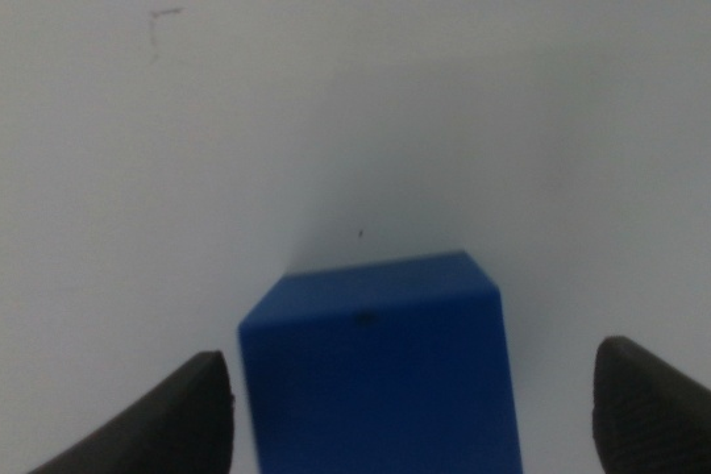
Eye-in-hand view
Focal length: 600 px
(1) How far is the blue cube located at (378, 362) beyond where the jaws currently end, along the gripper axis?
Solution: Looks like 1.1 centimeters.
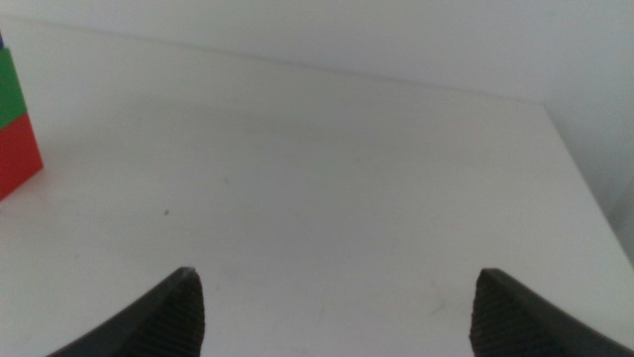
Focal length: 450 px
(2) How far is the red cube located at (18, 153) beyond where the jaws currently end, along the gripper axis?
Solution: Looks like 23.7 centimeters.
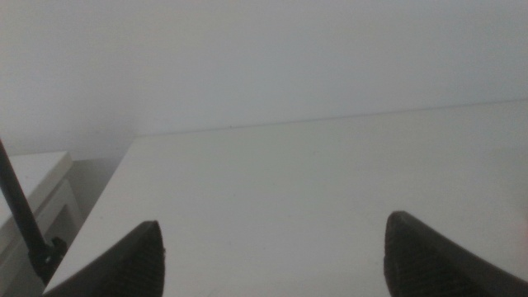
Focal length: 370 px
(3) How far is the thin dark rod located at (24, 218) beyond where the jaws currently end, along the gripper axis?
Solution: Looks like 25.8 centimeters.
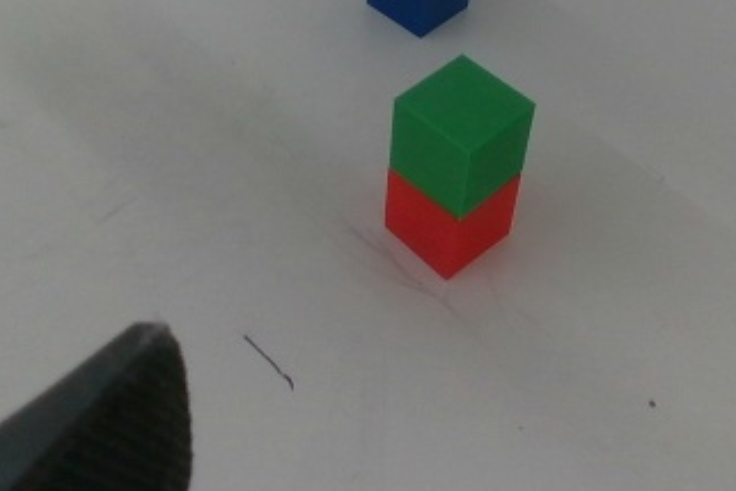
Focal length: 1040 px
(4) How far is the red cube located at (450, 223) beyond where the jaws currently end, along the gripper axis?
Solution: Looks like 38.0 centimeters.
